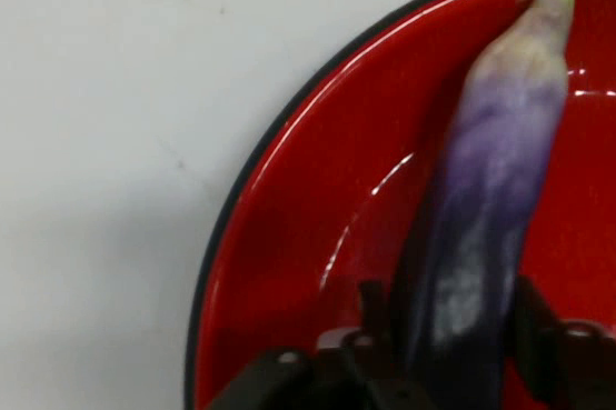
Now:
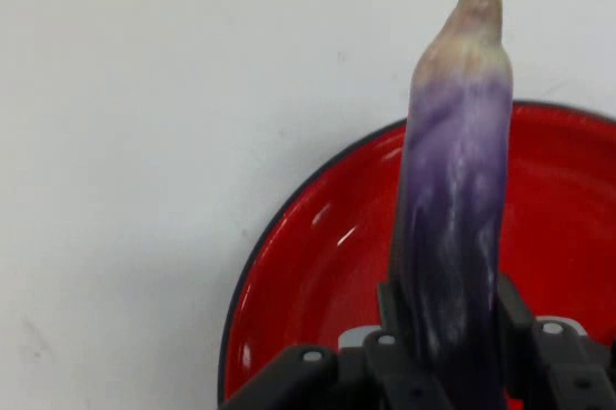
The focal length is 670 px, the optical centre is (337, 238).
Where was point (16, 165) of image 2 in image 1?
out of view
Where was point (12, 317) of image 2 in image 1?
out of view
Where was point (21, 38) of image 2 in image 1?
out of view
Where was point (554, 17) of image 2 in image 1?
out of view
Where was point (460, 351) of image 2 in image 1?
moved
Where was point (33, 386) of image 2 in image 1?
out of view
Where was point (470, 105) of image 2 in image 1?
moved
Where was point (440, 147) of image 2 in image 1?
moved
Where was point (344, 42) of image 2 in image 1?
out of view
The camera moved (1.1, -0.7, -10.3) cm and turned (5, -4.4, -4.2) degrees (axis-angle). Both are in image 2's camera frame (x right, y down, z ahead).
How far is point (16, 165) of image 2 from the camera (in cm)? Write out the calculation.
In image 1: out of view, so can't triangulate
Depth ~ 34.7 cm
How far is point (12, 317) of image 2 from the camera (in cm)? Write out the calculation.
In image 1: out of view, so can't triangulate
Depth ~ 33.1 cm
